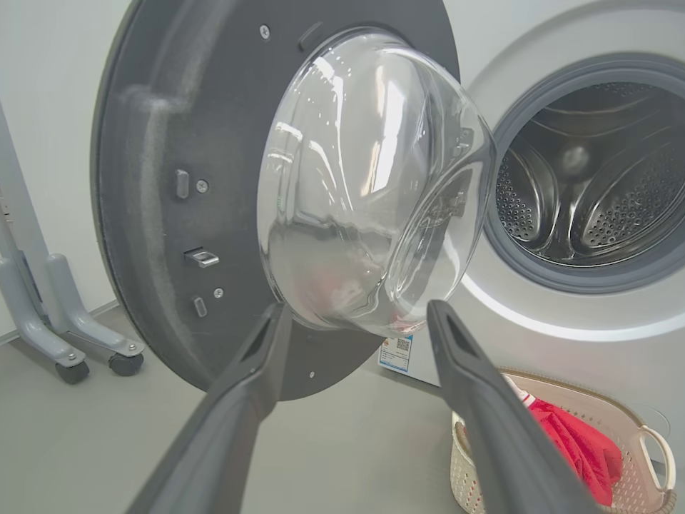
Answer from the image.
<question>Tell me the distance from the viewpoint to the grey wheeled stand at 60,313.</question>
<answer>around 680 mm</answer>
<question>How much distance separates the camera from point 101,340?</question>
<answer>around 665 mm</answer>
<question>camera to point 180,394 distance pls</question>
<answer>around 612 mm</answer>
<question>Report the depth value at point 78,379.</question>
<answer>around 602 mm</answer>
